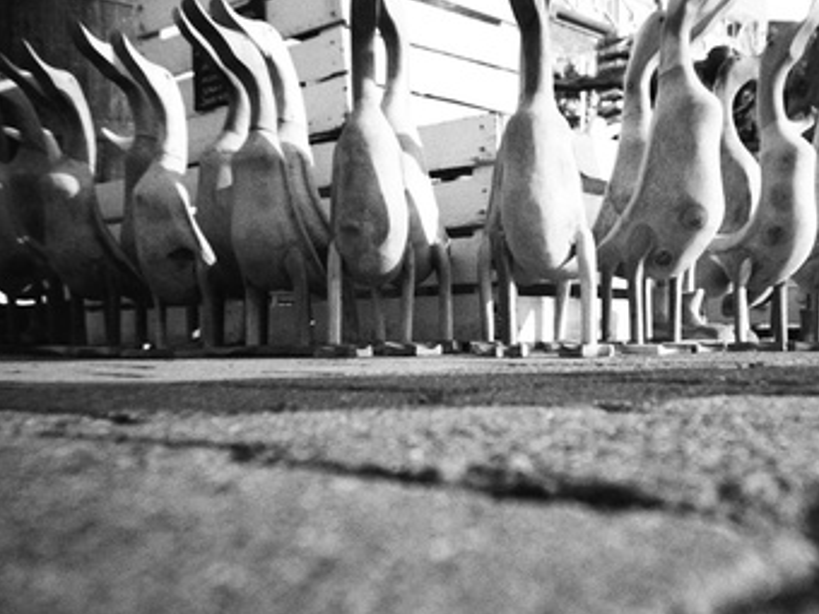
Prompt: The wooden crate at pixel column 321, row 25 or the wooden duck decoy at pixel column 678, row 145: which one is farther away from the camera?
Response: That's the wooden crate.

